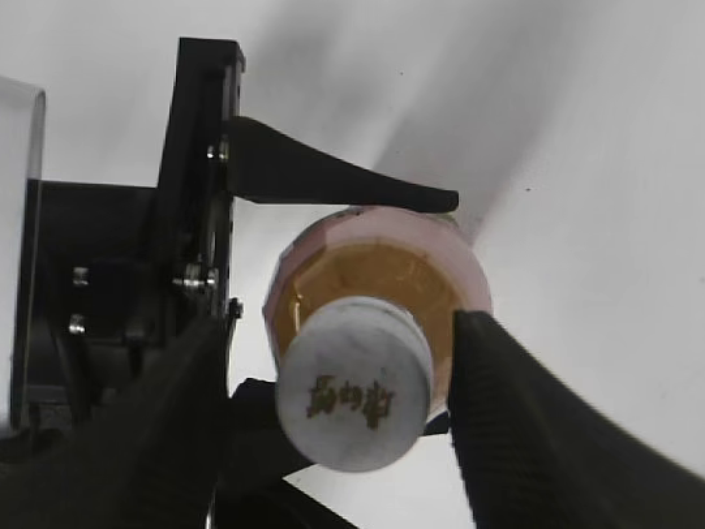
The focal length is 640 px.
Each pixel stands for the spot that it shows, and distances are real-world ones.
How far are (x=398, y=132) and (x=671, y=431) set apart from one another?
0.205 metres

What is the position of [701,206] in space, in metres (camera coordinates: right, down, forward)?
(0.166, -0.028, 0.308)

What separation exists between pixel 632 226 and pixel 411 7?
152mm

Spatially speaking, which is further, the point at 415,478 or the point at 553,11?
the point at 415,478

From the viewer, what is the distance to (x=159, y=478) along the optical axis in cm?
8.4

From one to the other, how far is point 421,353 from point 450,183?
214 mm

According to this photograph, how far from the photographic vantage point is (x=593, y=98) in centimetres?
30.5

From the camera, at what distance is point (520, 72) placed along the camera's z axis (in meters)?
0.308

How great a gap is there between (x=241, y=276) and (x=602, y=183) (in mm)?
192

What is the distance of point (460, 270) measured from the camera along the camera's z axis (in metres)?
0.166

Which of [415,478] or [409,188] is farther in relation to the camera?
[415,478]

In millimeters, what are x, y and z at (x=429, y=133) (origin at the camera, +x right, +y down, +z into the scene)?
(39, -66, 320)

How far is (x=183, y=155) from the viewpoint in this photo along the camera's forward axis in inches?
7.05

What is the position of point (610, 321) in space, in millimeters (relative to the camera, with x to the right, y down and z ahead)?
(129, 28, 325)

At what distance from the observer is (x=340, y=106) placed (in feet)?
1.061

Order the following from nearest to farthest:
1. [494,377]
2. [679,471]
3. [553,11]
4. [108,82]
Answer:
[679,471]
[494,377]
[553,11]
[108,82]

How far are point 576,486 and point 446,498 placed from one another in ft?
1.005

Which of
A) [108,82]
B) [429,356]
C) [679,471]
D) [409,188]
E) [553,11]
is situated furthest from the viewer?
[108,82]

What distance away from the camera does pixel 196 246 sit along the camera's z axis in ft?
0.598

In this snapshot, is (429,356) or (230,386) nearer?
(429,356)

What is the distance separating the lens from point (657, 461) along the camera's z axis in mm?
75

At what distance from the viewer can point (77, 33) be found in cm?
33.6

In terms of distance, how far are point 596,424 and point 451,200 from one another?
0.118 metres
